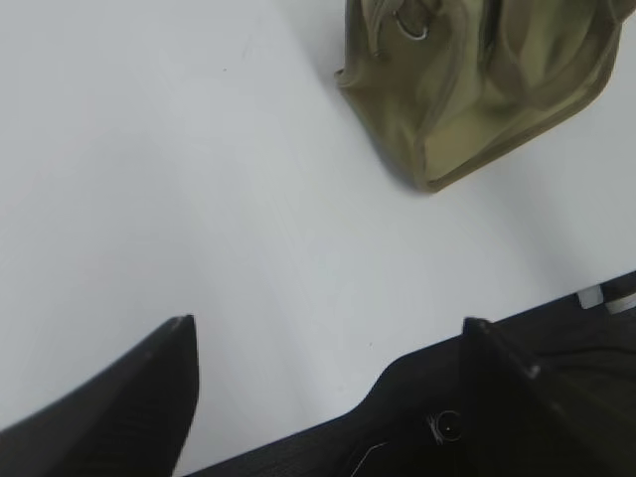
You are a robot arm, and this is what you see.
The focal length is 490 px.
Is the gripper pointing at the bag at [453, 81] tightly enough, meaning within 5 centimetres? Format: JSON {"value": false}
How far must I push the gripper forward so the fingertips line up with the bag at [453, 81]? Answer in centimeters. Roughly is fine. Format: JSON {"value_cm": 23}
